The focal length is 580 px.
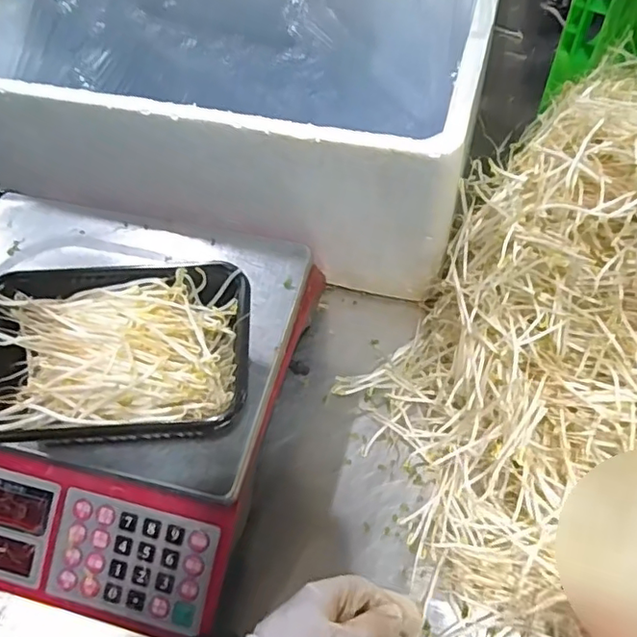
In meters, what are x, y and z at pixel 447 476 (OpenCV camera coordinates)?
(0.105, 0.128, 0.467)

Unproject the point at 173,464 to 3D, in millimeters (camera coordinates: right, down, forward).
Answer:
(-99, 100, 402)

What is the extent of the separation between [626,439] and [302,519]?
271mm

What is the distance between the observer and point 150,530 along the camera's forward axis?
1.367ft

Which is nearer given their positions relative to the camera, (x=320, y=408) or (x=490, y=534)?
(x=490, y=534)

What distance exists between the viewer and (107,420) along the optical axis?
1.199ft

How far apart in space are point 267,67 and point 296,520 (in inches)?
17.03

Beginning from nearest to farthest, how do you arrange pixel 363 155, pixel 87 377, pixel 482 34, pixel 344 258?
pixel 87 377
pixel 363 155
pixel 482 34
pixel 344 258

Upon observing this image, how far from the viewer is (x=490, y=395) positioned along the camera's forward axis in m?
0.460

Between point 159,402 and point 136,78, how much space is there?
1.121 ft

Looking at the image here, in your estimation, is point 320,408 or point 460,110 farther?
point 320,408

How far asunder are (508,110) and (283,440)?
493 millimetres

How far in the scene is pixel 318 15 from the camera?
0.554 metres

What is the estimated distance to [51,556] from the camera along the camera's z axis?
1.402 feet

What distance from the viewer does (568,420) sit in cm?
43.9

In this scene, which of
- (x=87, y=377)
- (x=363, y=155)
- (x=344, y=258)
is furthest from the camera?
(x=344, y=258)

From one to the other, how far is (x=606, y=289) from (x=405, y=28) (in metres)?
0.376

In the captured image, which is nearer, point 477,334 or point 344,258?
point 477,334

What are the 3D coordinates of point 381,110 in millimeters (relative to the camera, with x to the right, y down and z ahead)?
(64, -209, 578)

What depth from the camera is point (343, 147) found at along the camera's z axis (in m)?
0.428

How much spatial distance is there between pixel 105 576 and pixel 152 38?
1.616 ft

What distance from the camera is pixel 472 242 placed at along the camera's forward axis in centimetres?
47.5

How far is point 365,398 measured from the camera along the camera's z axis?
1.729ft
